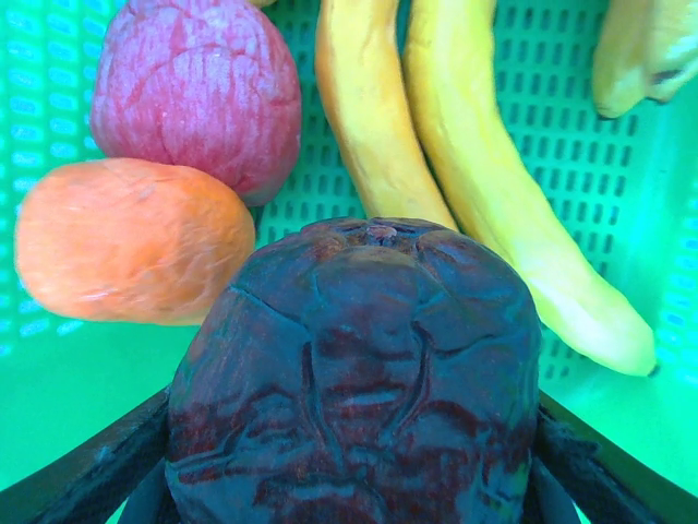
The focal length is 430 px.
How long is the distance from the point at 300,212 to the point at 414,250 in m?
0.109

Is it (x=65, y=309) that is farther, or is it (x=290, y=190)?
(x=290, y=190)

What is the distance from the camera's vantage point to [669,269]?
0.551 ft

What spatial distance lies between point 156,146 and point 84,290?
4.4cm

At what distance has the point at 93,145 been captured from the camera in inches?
5.54

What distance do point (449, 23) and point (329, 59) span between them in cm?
4.0

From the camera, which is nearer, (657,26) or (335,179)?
(657,26)

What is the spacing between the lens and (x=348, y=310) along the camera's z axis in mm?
69

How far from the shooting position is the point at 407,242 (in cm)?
8.3

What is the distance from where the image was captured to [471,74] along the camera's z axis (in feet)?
0.457

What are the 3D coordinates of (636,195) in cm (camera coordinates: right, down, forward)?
(11.7, -2.5, 17.2)

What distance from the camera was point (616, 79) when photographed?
0.465 feet

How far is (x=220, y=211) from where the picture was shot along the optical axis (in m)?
0.117

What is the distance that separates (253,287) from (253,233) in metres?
0.060

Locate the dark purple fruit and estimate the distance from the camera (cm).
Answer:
(360, 360), 6.6 cm

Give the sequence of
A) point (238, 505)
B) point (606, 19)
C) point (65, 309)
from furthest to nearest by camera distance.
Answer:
point (606, 19) → point (65, 309) → point (238, 505)

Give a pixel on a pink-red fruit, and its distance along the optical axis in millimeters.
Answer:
[197,87], 117 millimeters

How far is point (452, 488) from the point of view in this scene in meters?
0.062

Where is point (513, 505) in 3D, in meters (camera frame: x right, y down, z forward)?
(0.027, 0.040, 0.069)
